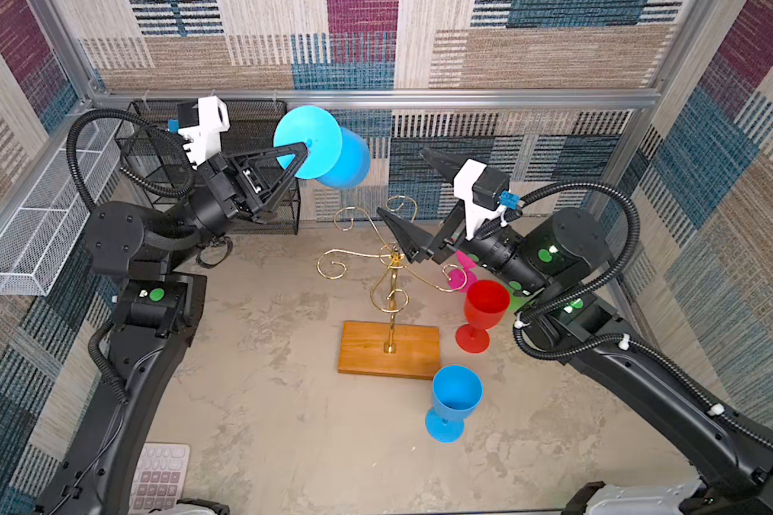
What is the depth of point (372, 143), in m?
1.080
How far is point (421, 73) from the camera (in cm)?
94.1
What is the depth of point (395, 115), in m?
1.027
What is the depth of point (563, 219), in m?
0.452
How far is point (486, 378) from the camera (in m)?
0.939
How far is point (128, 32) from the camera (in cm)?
85.9
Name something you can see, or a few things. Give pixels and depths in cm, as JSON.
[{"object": "red wine glass", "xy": [485, 308], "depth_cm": 85.4}]
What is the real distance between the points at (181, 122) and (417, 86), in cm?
62.5
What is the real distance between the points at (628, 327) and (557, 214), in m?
0.153
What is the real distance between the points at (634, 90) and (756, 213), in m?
0.373
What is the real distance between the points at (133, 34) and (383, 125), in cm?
53.5
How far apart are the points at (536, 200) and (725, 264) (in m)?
0.610
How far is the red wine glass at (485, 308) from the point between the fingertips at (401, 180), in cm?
40.7
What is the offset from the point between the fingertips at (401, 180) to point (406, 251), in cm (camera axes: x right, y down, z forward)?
0.6, 8.7, -0.1
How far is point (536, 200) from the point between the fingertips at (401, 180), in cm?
16.5
